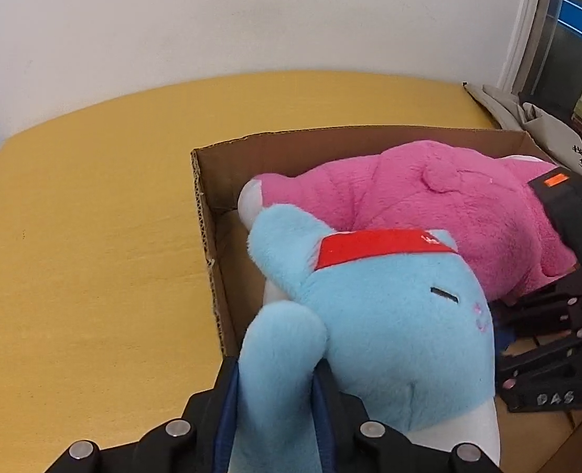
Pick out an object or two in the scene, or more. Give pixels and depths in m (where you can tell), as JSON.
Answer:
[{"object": "box", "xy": [216, 213]}, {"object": "table", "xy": [64, 260], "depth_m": 0.309}]

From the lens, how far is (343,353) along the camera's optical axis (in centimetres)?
11.1

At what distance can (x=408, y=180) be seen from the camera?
23.2 cm

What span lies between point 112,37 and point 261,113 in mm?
375

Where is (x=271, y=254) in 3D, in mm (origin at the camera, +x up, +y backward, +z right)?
(-8, -150, -9)

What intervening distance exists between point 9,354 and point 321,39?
78.0cm

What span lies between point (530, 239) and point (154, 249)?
357mm

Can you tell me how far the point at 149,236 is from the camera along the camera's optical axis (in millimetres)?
334

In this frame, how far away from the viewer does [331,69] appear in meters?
0.69

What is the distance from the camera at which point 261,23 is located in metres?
0.58

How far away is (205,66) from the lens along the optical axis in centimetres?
61.9

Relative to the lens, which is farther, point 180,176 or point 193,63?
point 193,63

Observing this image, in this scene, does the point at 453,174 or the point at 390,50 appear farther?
the point at 390,50

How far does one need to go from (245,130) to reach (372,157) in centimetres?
27.0

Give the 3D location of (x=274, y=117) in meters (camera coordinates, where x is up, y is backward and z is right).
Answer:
(0.199, -0.513, -0.025)

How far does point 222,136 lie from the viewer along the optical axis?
470 millimetres

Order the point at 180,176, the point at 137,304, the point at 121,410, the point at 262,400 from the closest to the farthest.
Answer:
the point at 262,400 → the point at 121,410 → the point at 137,304 → the point at 180,176

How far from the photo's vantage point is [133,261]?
0.31 meters
